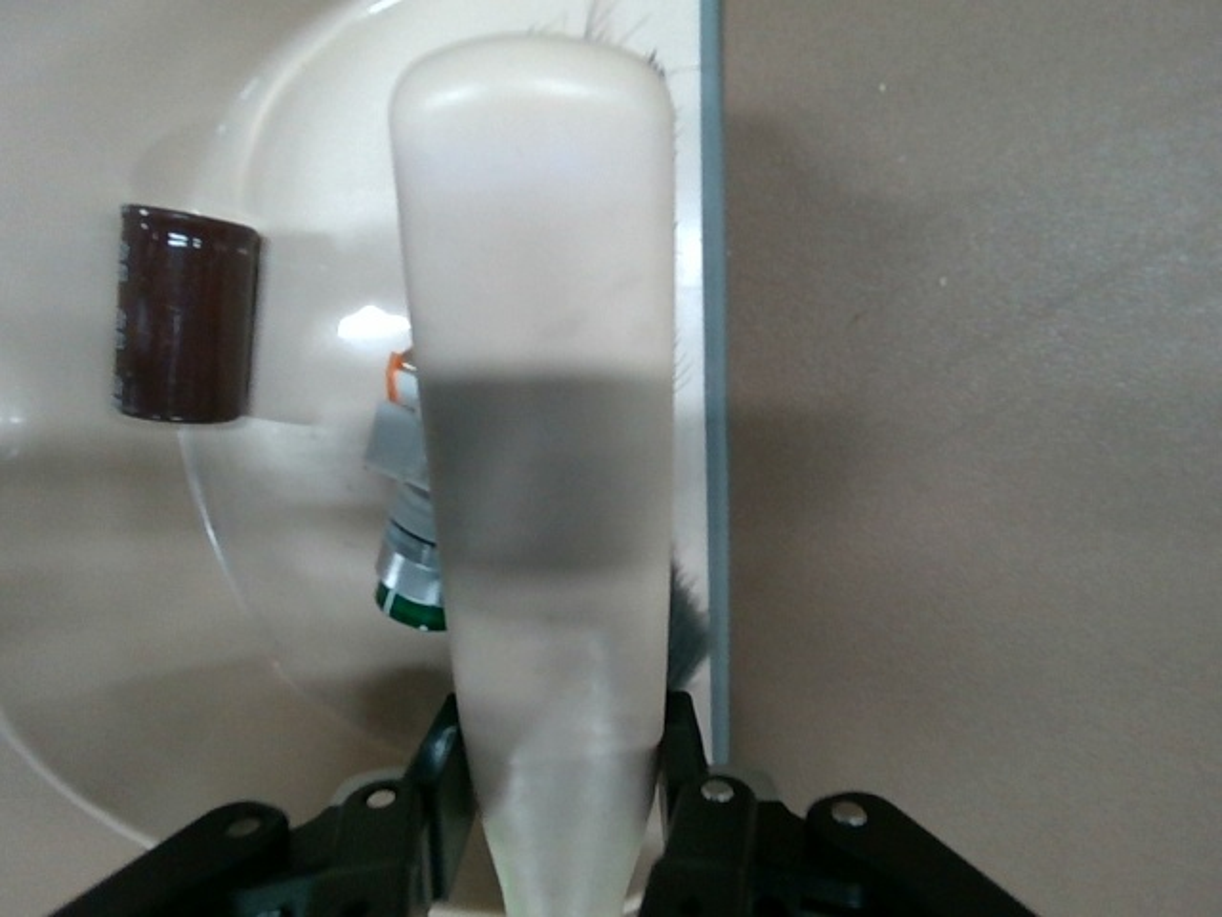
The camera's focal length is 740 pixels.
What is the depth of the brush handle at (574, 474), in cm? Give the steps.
Actual size ~ 4.0 cm
Edges: (433, 488), (672, 465)
Size in the image = sqrt((672 - 433)**2 + (488 - 465)**2) = 240 px
Depth = focal length * actual size / size in the image = 740 * 4.0 / 240 = 12.3 cm
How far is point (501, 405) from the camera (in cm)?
11.2
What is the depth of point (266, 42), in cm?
18.0
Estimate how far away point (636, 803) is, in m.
0.138
